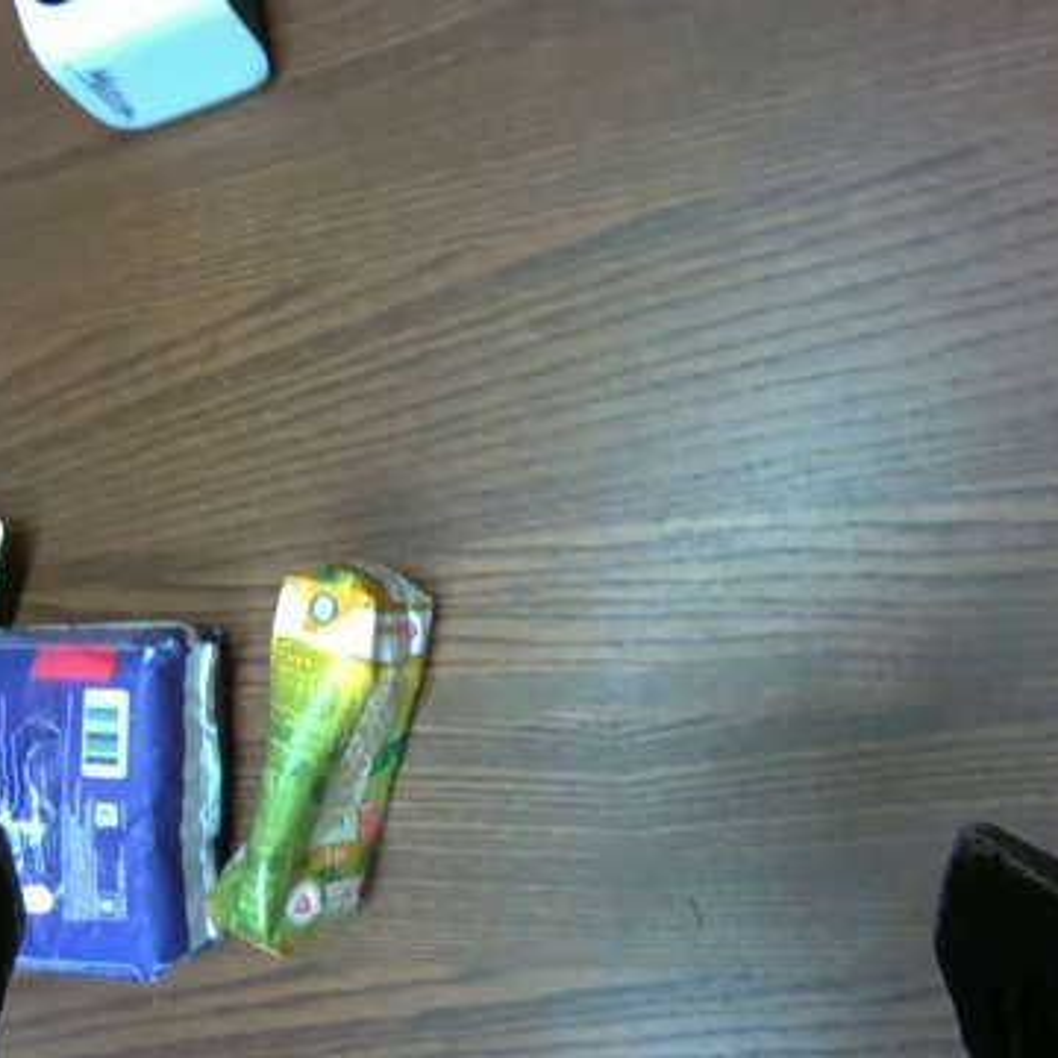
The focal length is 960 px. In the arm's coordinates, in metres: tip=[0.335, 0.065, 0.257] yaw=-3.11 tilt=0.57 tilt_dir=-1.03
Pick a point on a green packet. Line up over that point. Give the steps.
Green packet: pixel (354, 612)
Where the gripper would land: (692, 664)
Error right in the picture ≈ -0.111 m
Error up in the picture ≈ 0.019 m
Picture right, in the arm's axes = (cos(yaw), sin(yaw)) = (cos(-3.11), sin(-3.11)) = (-1.000, -0.032)
Picture up, in the arm's axes = (-sin(yaw), cos(yaw)) = (0.032, -1.000)
Move = error right × picture right + error up × picture up = -0.111 × (-1.000, -0.032) + 0.019 × (0.032, -1.000) = (0.112, -0.015) m
Goal = tip + move = (0.335, 0.065) + (0.112, -0.015) = (0.447, 0.050) m
Distance to move = √(0.112² + (-0.015)²) = 0.113 m
Lined up to begin with (within 0.02 m)? 0.113 ≥ 0.02, so no
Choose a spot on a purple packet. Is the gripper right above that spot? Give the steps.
Purple packet: pixel (60, 730)
Where the gripper would land: (692, 664)
Error right in the picture ≈ -0.236 m
Error up in the picture ≈ -0.030 m
Picture right, in the arm's axes = (cos(yaw), sin(yaw)) = (cos(-3.11), sin(-3.11)) = (-1.000, -0.032)
Picture up, in the arm's axes = (-sin(yaw), cos(yaw)) = (0.032, -1.000)
Move = error right × picture right + error up × picture up = -0.236 × (-1.000, -0.032) + (-0.030) × (0.032, -1.000) = (0.235, 0.038) m
Goal = tip + move = (0.335, 0.065) + (0.235, 0.038) = (0.570, 0.103) m
Distance to move = √(0.235² + 0.038²) = 0.238 m
Lined up (within 0.02 m)? 0.238 ≥ 0.02, so no
